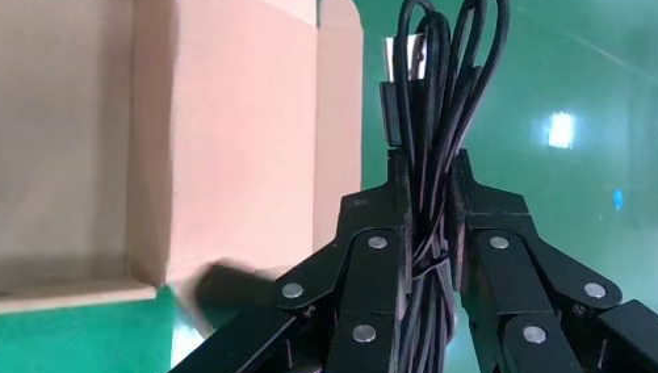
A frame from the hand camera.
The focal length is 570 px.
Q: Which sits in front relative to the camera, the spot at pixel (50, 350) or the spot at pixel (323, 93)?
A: Of the two, the spot at pixel (50, 350) and the spot at pixel (323, 93), the one nearest the camera is the spot at pixel (50, 350).
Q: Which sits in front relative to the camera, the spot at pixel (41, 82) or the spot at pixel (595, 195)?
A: Of the two, the spot at pixel (41, 82) and the spot at pixel (595, 195), the one nearest the camera is the spot at pixel (41, 82).
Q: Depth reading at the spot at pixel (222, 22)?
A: From where the picture was taken, the spot at pixel (222, 22) is about 0.431 m away.
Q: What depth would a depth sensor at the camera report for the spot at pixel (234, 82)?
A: Relative to the camera, the spot at pixel (234, 82) sits at a depth of 0.439 m.
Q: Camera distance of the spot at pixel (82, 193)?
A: The spot at pixel (82, 193) sits 0.400 m from the camera.
